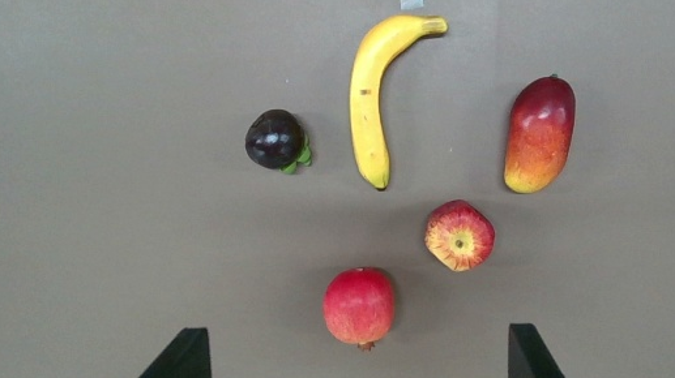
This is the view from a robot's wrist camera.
If we cropped this photo down to only its right half, would the apple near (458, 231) still be in it?
yes

To move the apple toward the frame edge it is already nearest, should the wrist yaw left or right?
left

If the banana were shoved straight away from the elongated red-and-yellow fruit near (542, 117), which way would it slide in the camera's view, right or left?
left

Suppose the banana is dragged straight away from the elongated red-and-yellow fruit near (542, 117). Which way does it move in the camera's view, right or left?
left

